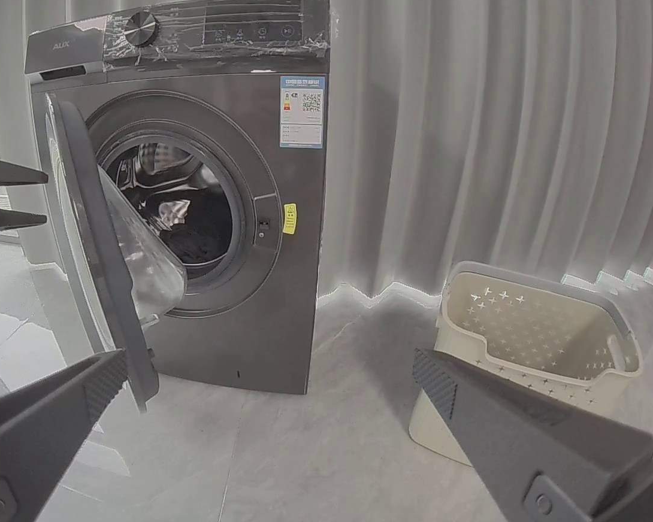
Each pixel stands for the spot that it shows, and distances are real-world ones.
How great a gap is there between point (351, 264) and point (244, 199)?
65.6cm

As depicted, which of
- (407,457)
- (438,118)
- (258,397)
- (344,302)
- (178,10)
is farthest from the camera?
(344,302)

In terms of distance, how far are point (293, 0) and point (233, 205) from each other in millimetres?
341

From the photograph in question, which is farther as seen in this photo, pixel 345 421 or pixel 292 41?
pixel 345 421

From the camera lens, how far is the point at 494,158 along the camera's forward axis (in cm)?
92.6

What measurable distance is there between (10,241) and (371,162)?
181.9cm

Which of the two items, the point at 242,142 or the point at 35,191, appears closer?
the point at 242,142

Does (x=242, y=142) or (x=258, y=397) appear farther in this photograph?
(x=258, y=397)

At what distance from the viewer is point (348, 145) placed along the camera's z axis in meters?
0.895

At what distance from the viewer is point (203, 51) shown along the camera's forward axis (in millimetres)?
364

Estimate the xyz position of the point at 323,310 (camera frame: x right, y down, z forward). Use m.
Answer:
(-0.009, 0.170, 1.073)

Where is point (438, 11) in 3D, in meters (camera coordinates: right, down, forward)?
(0.357, -0.691, 0.705)

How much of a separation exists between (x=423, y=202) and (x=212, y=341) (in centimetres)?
76.1

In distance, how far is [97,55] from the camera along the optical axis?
1.138 feet

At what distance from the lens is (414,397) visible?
0.789m

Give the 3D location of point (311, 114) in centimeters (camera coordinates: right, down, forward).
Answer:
(-1.8, -21.5, 42.8)

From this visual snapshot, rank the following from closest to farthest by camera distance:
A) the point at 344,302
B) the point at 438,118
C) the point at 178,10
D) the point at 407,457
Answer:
the point at 178,10 < the point at 407,457 < the point at 438,118 < the point at 344,302

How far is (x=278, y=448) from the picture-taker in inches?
25.13

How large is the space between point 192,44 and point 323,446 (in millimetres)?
808

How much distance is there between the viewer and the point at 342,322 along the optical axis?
3.379ft

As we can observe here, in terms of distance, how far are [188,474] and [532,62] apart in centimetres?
136.7

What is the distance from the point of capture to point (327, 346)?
929mm

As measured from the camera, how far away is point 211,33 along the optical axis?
1.159 feet
